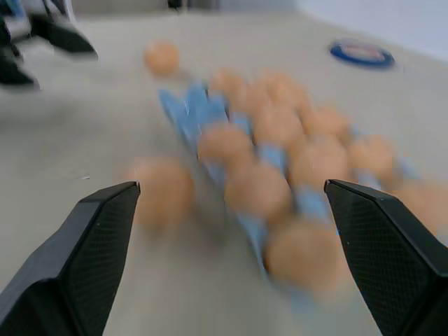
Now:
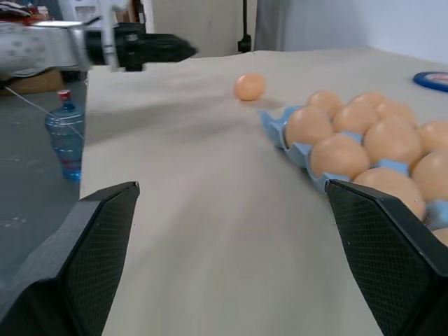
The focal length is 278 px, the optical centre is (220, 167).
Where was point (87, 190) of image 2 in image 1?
out of view
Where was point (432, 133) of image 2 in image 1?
[318, 119]
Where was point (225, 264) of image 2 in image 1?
hidden
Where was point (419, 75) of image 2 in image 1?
[334, 47]
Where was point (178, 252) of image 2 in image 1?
hidden
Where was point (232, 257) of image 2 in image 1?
hidden
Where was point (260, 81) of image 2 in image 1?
[173, 52]
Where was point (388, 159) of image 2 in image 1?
[273, 148]
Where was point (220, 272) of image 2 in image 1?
hidden
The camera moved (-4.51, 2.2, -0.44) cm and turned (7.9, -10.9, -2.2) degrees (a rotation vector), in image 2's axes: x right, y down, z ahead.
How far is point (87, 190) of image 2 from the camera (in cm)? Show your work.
In image 1: out of view, so can't triangulate
Estimated depth ~ 23.5 cm
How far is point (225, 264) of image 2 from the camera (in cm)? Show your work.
In image 1: hidden, so can't triangulate
Estimated depth ~ 17.2 cm
